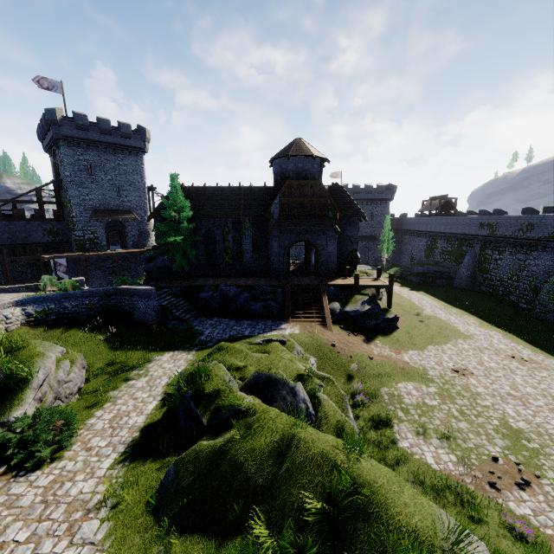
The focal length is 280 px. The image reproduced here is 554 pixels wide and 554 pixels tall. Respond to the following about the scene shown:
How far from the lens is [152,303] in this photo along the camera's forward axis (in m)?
20.6

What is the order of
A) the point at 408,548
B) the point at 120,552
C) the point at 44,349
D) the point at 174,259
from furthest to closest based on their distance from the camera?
1. the point at 174,259
2. the point at 44,349
3. the point at 120,552
4. the point at 408,548

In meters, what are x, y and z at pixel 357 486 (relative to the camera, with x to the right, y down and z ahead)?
(1.82, 4.72, 6.23)

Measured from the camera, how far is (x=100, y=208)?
3781 cm

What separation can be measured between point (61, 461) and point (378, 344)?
62.6 feet

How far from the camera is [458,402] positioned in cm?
1477

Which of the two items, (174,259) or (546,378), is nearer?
(546,378)

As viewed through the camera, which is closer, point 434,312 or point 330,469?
point 330,469

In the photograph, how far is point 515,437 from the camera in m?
12.4

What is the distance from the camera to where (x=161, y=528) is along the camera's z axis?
6.04 meters

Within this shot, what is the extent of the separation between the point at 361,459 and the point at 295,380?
5.77 metres

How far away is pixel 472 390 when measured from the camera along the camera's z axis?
15734 millimetres

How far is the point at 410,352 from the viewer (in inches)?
797

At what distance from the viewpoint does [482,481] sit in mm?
10242

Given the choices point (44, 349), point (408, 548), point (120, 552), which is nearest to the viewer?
point (408, 548)

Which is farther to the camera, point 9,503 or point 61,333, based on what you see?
point 61,333

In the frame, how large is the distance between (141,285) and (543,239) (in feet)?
131

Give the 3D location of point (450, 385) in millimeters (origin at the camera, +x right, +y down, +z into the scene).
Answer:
(10162, 6361, 16219)

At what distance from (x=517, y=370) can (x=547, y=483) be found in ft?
31.0

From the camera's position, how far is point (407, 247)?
60.6 m

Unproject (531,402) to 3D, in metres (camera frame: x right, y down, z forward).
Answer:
(13.57, 6.66, 14.74)

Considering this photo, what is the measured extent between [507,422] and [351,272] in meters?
18.2

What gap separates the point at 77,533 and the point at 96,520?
14.5 inches
